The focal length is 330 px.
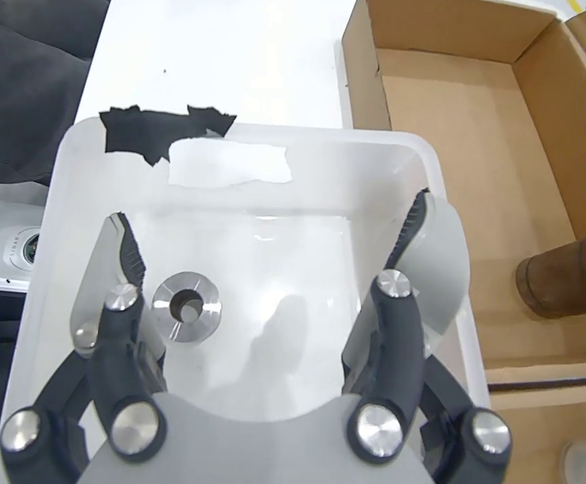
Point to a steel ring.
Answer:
(185, 308)

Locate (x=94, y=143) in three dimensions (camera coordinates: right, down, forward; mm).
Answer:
(-104, -51, 158)

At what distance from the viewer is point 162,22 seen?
0.982 ft

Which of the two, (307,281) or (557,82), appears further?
(557,82)

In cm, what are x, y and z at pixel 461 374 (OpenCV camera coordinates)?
(7.6, 6.0, 15.5)

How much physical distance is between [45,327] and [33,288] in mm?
17

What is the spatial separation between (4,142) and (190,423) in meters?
0.508

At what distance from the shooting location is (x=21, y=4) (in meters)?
0.351

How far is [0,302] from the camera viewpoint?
433 millimetres

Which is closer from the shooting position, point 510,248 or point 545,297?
point 545,297

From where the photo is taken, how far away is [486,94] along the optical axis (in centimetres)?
33.5

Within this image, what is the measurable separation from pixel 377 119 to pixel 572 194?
21.3cm

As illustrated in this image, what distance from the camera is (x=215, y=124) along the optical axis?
0.160 meters

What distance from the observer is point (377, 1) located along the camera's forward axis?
278 mm

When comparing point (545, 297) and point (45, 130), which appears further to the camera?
point (45, 130)

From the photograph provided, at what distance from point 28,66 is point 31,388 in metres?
0.417

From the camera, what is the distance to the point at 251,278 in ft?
0.801

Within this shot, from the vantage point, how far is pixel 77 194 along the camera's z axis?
0.508ft
